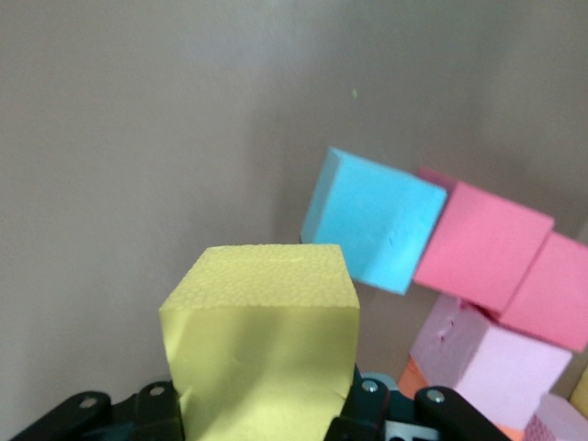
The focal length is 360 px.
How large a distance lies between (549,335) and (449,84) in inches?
6.46

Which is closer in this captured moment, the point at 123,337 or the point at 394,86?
the point at 394,86

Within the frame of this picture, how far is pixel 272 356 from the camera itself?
0.10 m

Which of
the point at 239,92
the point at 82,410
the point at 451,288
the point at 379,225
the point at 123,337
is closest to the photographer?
the point at 82,410

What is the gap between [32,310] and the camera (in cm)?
25.0

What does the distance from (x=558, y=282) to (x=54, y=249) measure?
0.32m

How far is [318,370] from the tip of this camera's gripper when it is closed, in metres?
0.06

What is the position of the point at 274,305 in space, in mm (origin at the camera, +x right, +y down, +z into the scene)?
(-6, 24, 100)

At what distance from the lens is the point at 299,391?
0.354 ft

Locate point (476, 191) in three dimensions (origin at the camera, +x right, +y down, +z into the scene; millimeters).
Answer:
(92, -15, 180)

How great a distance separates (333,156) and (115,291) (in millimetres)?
181

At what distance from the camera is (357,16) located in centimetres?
21.1

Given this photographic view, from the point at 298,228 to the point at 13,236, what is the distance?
191mm

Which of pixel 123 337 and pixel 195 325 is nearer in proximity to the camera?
pixel 195 325

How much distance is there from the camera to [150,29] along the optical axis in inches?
8.17

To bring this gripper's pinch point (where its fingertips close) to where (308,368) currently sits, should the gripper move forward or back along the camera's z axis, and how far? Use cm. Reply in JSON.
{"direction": "back", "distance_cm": 5.8}

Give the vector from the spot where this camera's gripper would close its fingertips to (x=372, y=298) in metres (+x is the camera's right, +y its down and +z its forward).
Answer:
(0.067, -0.003, 0.100)

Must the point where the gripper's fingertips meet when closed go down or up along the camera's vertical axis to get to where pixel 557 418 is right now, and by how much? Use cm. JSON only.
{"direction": "down", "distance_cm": 7.9}

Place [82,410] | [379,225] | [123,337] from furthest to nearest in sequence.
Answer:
[123,337], [379,225], [82,410]

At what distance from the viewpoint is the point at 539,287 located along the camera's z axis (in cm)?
19.8

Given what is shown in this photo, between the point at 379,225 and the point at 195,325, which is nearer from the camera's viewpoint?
the point at 195,325

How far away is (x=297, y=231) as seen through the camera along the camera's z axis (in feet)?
0.81

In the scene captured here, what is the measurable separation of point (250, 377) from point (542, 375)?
0.655 feet

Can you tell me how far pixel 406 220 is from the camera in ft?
0.56

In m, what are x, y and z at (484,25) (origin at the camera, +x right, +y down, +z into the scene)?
(0.116, -0.121, 0.216)

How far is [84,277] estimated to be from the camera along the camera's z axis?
0.808 feet

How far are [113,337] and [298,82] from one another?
0.22 metres
